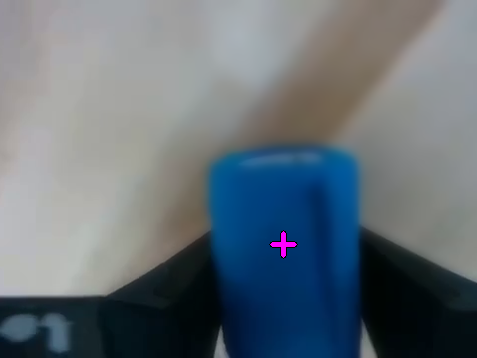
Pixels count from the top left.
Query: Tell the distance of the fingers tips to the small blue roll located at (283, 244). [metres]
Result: 0.034 m
